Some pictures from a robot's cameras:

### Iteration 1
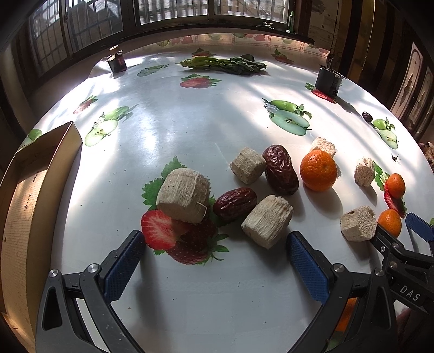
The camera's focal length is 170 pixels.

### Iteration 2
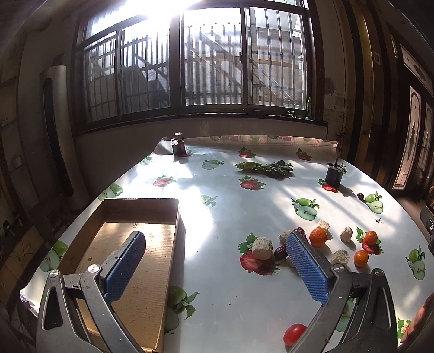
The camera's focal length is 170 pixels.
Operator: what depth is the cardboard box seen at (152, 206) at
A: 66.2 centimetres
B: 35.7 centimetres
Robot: B
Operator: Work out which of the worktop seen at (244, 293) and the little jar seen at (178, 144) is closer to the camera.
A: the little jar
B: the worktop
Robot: B
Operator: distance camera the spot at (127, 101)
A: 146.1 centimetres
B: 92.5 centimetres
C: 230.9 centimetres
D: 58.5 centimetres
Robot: A
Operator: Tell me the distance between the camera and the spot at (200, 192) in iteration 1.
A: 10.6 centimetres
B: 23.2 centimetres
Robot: A
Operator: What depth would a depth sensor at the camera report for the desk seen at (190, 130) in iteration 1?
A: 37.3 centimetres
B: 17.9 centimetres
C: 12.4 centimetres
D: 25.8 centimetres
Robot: B
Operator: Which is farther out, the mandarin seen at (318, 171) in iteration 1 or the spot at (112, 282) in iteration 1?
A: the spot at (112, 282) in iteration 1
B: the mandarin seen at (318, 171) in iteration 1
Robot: B
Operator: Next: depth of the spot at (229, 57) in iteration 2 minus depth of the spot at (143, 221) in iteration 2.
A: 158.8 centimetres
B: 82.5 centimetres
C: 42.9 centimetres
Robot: B
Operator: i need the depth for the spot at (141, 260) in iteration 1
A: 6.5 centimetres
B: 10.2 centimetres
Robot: B
